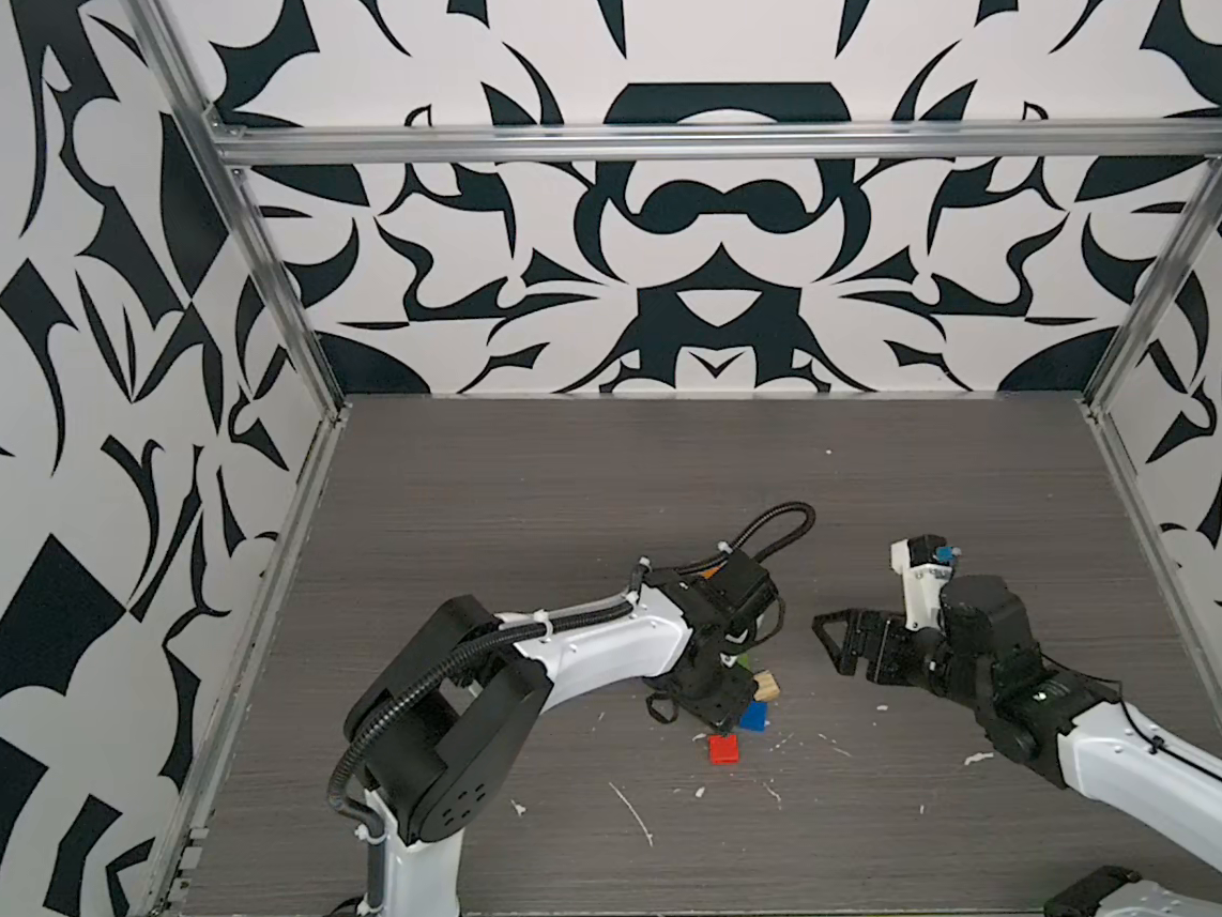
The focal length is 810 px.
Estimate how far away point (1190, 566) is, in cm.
108.6
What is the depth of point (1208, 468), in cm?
101.6
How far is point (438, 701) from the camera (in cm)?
52.0
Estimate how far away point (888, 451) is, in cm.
119.5
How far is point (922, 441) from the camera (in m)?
1.23
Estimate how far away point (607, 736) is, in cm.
90.9
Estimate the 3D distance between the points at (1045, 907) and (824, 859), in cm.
21.0
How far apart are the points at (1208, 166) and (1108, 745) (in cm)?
78.2
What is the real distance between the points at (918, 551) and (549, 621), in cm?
39.3
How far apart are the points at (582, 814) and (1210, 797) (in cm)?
57.7
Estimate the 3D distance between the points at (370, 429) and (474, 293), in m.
0.28
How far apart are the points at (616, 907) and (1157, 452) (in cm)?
93.6
